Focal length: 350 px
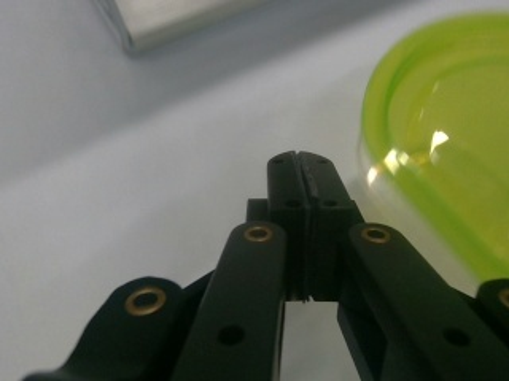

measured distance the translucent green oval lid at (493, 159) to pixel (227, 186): 127 mm
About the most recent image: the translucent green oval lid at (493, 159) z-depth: 158 mm
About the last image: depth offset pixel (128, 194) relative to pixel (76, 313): 23 mm
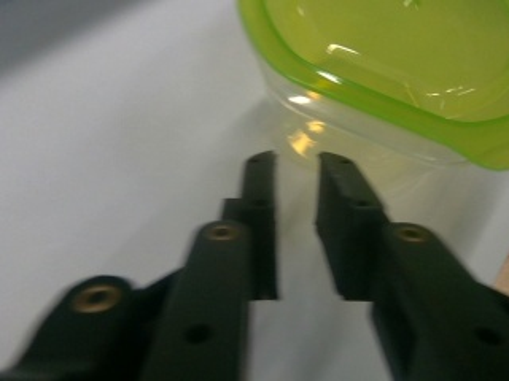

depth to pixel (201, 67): 161 mm
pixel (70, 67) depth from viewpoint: 155 mm
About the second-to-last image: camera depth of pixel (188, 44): 200 mm
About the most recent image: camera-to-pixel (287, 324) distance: 116 mm
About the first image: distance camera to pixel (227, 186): 160 mm
